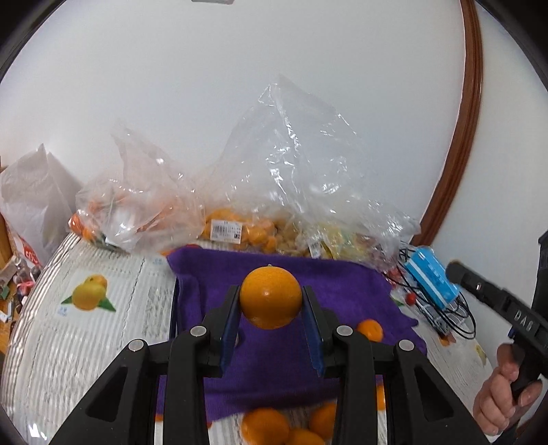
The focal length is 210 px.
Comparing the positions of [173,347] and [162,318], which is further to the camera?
[162,318]

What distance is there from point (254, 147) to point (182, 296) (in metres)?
0.190

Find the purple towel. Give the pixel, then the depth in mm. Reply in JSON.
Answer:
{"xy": [341, 290], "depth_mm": 346}

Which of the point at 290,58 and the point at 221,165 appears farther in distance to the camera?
the point at 290,58

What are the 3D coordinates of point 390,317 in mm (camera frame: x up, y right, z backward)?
(-130, 195, -283)

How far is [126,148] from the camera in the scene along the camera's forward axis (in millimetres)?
194

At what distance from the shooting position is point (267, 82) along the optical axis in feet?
1.086

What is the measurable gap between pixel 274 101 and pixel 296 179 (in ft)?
0.347

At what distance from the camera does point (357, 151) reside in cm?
30.2

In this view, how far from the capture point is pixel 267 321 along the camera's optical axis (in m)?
0.103

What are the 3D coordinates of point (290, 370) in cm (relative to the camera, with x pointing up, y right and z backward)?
(-15.0, 2.2, -20.4)

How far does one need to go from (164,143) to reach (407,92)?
0.603m

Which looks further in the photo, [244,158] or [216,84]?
[216,84]

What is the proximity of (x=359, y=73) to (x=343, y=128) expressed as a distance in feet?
0.727

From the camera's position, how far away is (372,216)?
26.6 cm

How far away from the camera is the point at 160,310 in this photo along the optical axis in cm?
22.3

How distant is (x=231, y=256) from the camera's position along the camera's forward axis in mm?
301

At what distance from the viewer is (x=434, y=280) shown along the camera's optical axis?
0.366 meters
